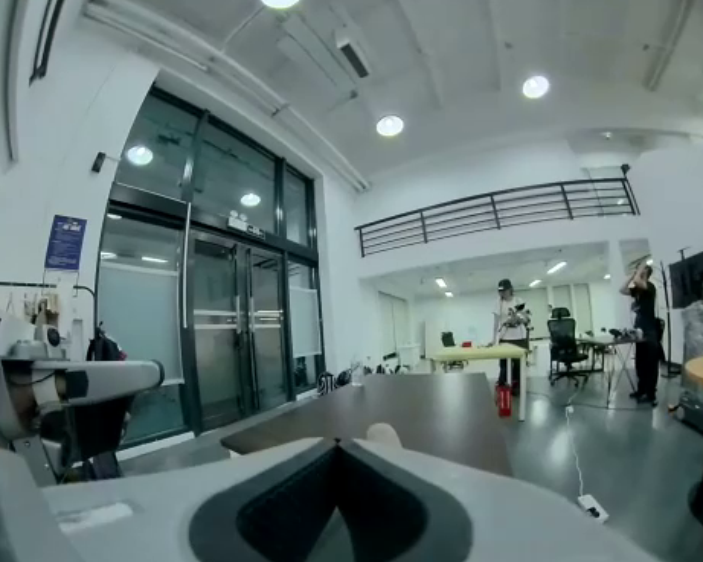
How far back from the lens is the table seen at (435,408)? Roughly is fine.
Answer:
0.8 m
Now determine: the point at (328,145) or the point at (276,364), which is farther from the camera?
Answer:
The point at (328,145)
The point at (243,341) vs the point at (442,317), which is nearer the lens?
Answer:
The point at (243,341)
the point at (285,162) further than 2 m from cam
Answer:
Yes
please estimate depth for the point at (287,379)
Roughly is fine.
Answer:
3.3 m
Need depth of the point at (313,425) from the camera. Roughly is fine.
Answer:
0.7 m
Let me check the distance from the table seen at (435,408) to the point at (276,364). Roughly is fine.
Answer:
2.9 m
